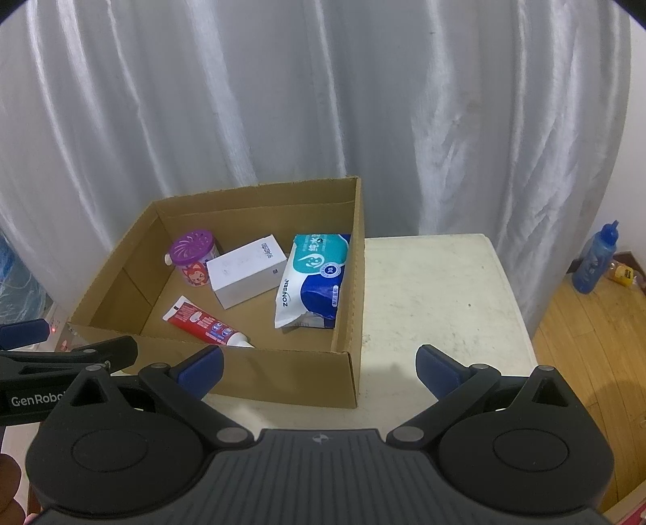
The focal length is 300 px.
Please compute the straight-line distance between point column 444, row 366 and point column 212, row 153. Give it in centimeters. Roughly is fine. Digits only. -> 47
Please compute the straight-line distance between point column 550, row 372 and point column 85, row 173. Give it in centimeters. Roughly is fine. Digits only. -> 68
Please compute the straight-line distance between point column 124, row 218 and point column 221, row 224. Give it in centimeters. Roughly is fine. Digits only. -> 31
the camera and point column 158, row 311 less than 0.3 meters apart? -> No
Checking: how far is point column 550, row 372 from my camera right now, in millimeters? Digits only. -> 70
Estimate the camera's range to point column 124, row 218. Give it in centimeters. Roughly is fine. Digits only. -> 53
